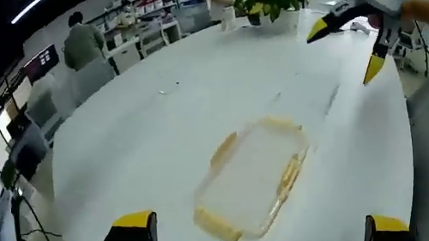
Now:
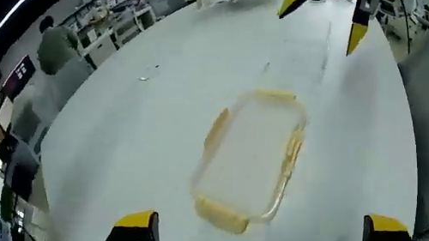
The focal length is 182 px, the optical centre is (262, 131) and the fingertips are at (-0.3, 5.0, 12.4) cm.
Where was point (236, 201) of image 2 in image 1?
[233, 216]
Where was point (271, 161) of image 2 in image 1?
[268, 185]
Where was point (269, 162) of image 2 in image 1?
[266, 185]
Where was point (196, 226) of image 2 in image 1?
[194, 233]
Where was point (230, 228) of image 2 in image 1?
[225, 239]
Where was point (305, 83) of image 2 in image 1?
[313, 114]
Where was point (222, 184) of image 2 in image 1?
[222, 200]
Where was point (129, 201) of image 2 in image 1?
[132, 201]
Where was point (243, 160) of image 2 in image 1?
[244, 181]
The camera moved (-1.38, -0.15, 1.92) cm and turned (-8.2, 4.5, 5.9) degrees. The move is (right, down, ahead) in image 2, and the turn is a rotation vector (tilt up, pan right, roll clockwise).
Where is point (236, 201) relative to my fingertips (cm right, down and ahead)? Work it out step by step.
Same point in image 1: (233, 216)
Lens distortion: too large to triangulate
Depth by eye ≈ 19.1 cm
Right of the camera ≈ -2.9 cm
Down from the camera ≈ 7.7 cm
Offset = (right, down, depth) - fingertips = (-2.9, 7.7, 19.1) - (-0.3, 5.0, 12.4) = (-2.6, 2.7, 6.7) cm
Between the fingers? no
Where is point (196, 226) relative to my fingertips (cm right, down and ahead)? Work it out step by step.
Same point in image 1: (194, 233)
Lens distortion: too large to triangulate
Depth by eye ≈ 17.7 cm
Right of the camera ≈ -7.6 cm
Down from the camera ≈ 10.8 cm
Offset = (right, down, depth) - fingertips = (-7.6, 10.8, 17.7) - (-0.3, 5.0, 12.4) = (-7.3, 5.8, 5.3) cm
Between the fingers? no
